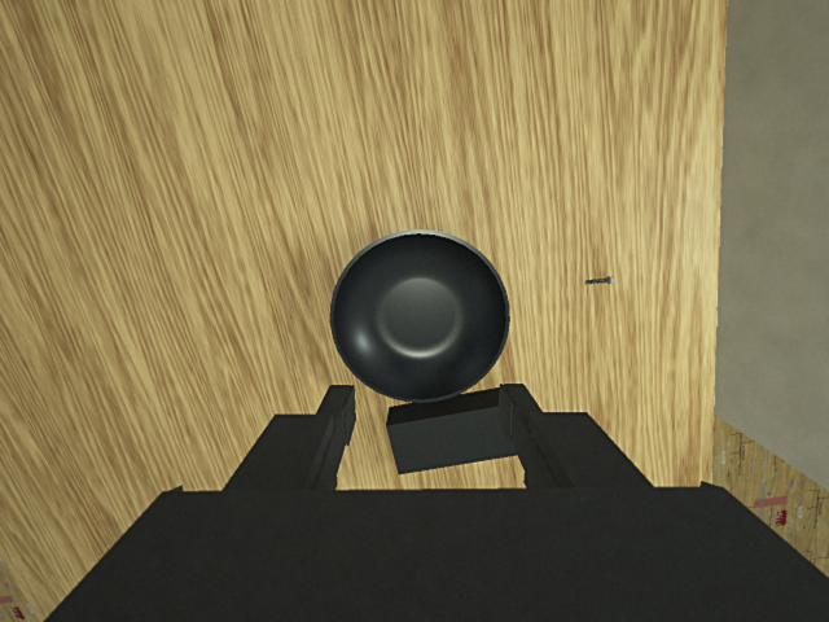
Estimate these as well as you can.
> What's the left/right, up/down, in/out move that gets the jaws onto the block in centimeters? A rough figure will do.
2 centimeters to the right / 9 centimeters down / 11 centimeters forward
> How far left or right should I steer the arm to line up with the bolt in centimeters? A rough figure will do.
15 centimeters to the right
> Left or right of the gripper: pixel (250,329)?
left
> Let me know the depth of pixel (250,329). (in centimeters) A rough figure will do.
31 centimeters
